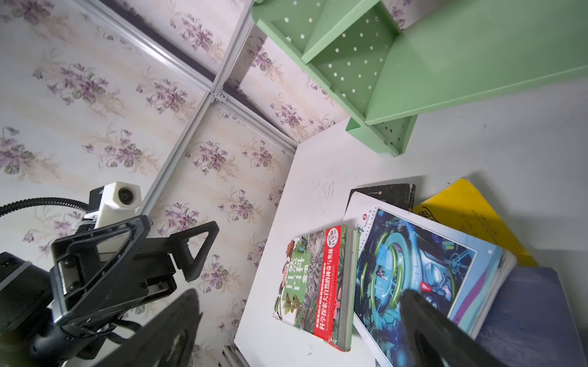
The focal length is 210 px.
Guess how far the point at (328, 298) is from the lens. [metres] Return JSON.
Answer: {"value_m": 0.363}
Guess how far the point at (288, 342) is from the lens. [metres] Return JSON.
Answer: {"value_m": 0.470}
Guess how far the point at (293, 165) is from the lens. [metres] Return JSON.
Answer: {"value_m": 0.850}
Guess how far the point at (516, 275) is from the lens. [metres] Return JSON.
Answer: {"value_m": 0.214}
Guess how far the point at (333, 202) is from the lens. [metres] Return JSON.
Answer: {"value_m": 0.549}
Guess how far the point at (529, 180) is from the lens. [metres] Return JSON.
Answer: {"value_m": 0.259}
